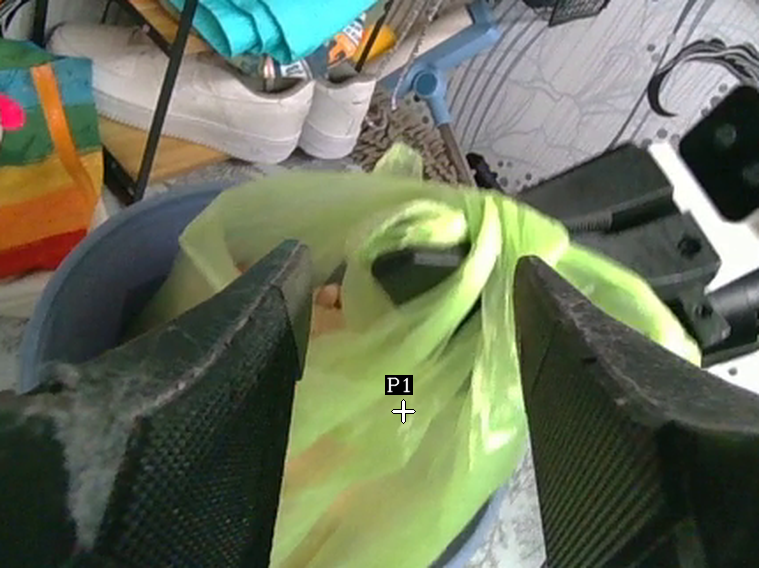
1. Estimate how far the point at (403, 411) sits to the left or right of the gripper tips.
3 mm left
